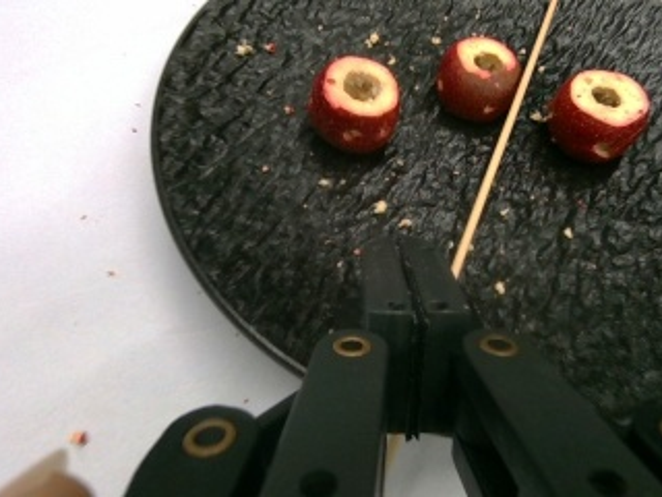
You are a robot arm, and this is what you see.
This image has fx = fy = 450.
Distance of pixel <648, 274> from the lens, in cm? 13.3
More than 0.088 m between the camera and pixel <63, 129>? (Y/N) Y
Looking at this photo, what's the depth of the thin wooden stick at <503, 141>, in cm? 14.6
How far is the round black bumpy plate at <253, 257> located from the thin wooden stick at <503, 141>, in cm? 8.9
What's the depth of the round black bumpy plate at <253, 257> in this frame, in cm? 12.7
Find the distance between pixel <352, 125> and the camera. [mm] 139
